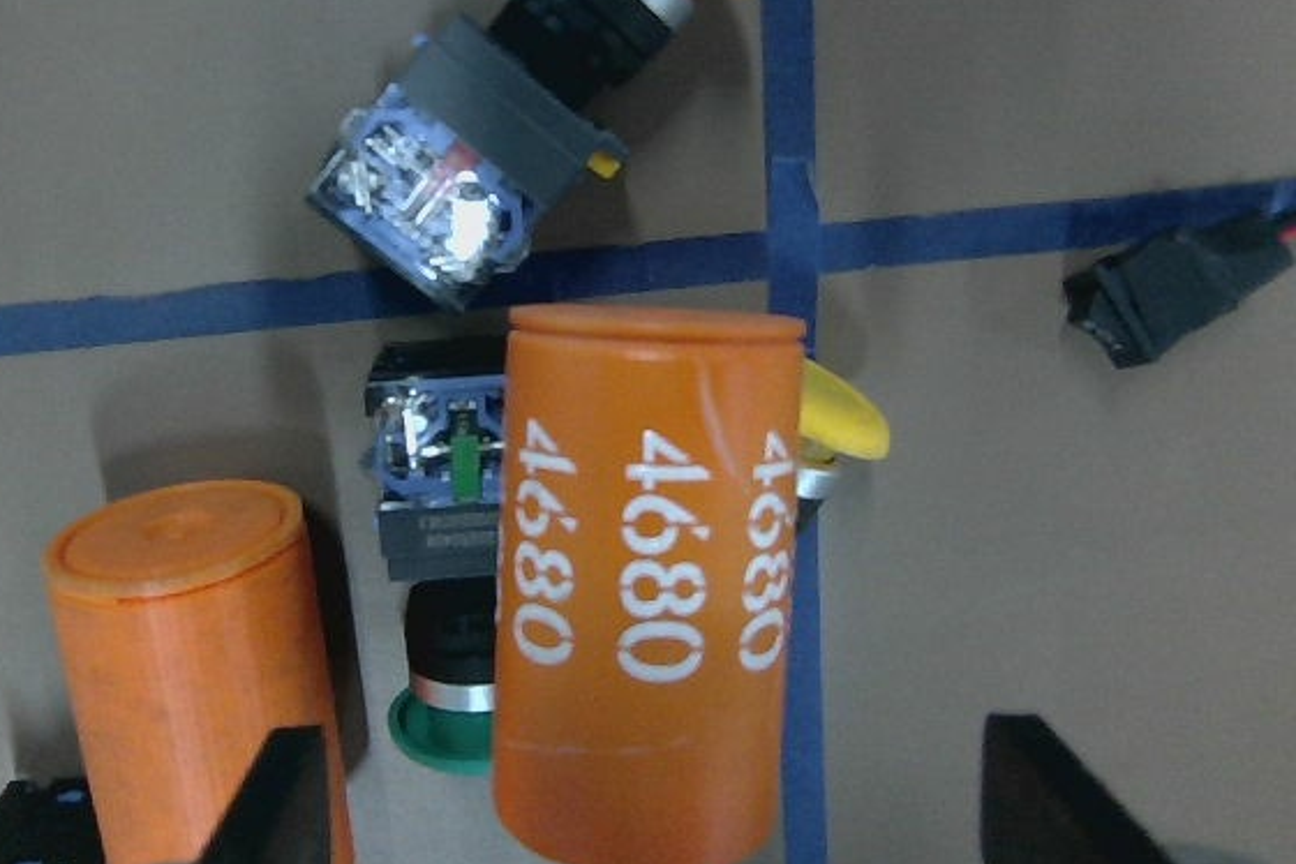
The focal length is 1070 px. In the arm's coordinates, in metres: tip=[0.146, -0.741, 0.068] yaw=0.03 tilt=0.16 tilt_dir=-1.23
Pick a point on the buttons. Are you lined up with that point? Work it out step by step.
Buttons: at (479, 162)
Where the gripper would land: (645, 743)
Gap right in the image ≈ -0.023 m
Gap up in the image ≈ 0.084 m
Image right, in the arm's axes = (cos(yaw), sin(yaw)) = (cos(0.03), sin(0.03)) = (1.000, 0.030)
Image up, in the arm's axes = (-sin(yaw), cos(yaw)) = (-0.030, 1.000)
Move = gap right × image right + gap up × image up = -0.023 × (1.000, 0.030) + 0.084 × (-0.030, 1.000) = (-0.026, 0.083) m
New position = tip + move = (0.146, -0.741) + (-0.026, 0.083) = (0.120, -0.658) m
Distance to move = √((-0.026)² + 0.083²) = 0.087 m
Lined up (within 0.02 m)? 0.087 ≥ 0.02, so no
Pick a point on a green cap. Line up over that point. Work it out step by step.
Green cap: at (435, 733)
Where the gripper would land: (645, 743)
Gap right in the image ≈ -0.035 m
Gap up in the image ≈ -0.024 m
Image right, in the arm's axes = (cos(yaw), sin(yaw)) = (cos(0.03), sin(0.03)) = (1.000, 0.030)
Image up, in the arm's axes = (-sin(yaw), cos(yaw)) = (-0.030, 1.000)
Move = gap right × image right + gap up × image up = -0.035 × (1.000, 0.030) + (-0.024) × (-0.030, 1.000) = (-0.034, -0.025) m
New position = tip + move = (0.146, -0.741) + (-0.034, -0.025) = (0.112, -0.766) m
Distance to move = √((-0.034)² + (-0.025)²) = 0.042 m
Lined up already (within 0.02 m)? 0.042 ≥ 0.02, so no
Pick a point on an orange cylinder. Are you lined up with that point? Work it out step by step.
Orange cylinder: at (648, 613)
Where the gripper would land: (645, 743)
Gap right in the image ≈ -0.001 m
Gap up in the image ≈ 0.028 m
Image right, in the arm's axes = (cos(yaw), sin(yaw)) = (cos(0.03), sin(0.03)) = (1.000, 0.030)
Image up, in the arm's axes = (-sin(yaw), cos(yaw)) = (-0.030, 1.000)
Move = gap right × image right + gap up × image up = -0.001 × (1.000, 0.030) + 0.028 × (-0.030, 1.000) = (-0.002, 0.028) m
New position = tip + move = (0.146, -0.741) + (-0.002, 0.028) = (0.144, -0.713) m
Distance to move = √((-0.002)² + 0.028²) = 0.028 m
Lined up (within 0.02 m)? 0.028 ≥ 0.02, so no
